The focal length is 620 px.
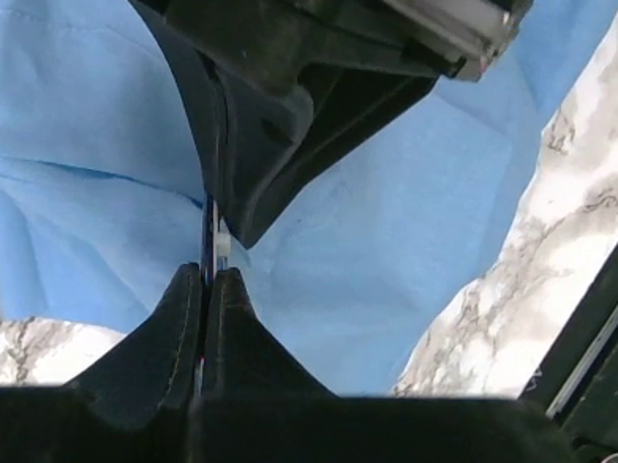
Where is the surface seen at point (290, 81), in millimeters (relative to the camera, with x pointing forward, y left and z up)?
(85, 3, 21)

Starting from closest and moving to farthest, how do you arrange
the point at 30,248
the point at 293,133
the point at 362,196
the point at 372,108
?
the point at 293,133 < the point at 372,108 < the point at 362,196 < the point at 30,248

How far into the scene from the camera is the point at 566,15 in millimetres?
342

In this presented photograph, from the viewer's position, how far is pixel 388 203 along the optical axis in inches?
12.47

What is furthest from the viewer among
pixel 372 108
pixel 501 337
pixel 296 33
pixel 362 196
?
pixel 501 337

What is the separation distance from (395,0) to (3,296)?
0.339 metres

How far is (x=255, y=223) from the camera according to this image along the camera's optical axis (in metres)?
0.177

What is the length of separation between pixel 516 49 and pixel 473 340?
0.605 ft

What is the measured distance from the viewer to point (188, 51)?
12.3cm

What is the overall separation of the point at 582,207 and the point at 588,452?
17.3 cm

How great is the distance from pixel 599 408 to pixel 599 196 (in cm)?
14.8

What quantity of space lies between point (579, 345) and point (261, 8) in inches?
15.97

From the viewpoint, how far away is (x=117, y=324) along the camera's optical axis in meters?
0.368

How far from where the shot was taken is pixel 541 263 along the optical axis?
40.8 centimetres

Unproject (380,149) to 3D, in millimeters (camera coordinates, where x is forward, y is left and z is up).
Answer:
(309, -34, 41)

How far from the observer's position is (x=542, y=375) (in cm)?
43.2

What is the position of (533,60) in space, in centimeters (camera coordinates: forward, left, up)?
(34.6, -12.1, 9.3)

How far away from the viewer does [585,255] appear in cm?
41.1

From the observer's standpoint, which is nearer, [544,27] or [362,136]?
[362,136]

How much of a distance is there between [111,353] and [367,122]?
110 millimetres

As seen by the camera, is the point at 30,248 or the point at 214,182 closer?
the point at 214,182

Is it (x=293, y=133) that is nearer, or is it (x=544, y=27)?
(x=293, y=133)

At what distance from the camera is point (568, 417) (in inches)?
17.53
